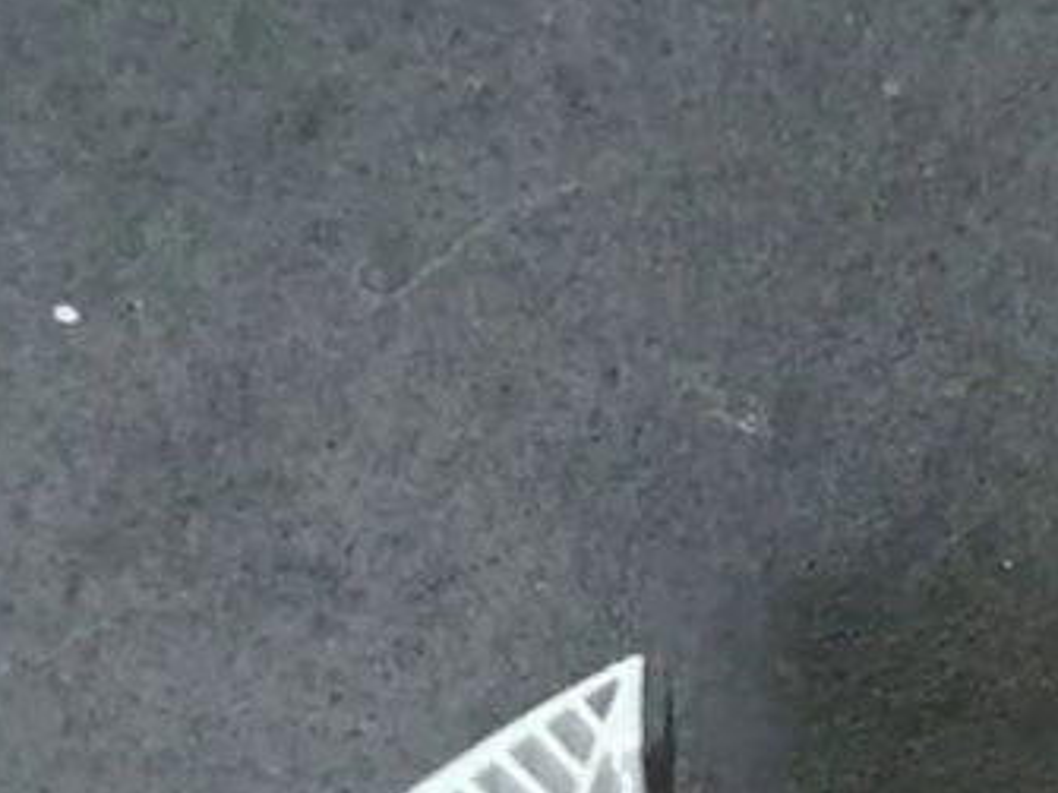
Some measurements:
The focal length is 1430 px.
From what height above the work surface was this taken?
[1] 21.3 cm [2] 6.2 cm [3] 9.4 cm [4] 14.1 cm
4
